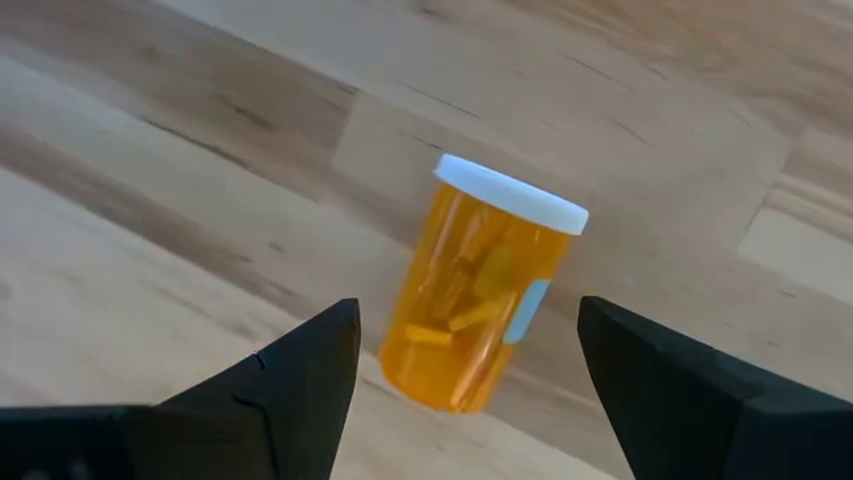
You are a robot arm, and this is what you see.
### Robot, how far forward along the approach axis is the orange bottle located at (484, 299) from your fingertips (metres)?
0.011 metres forward.

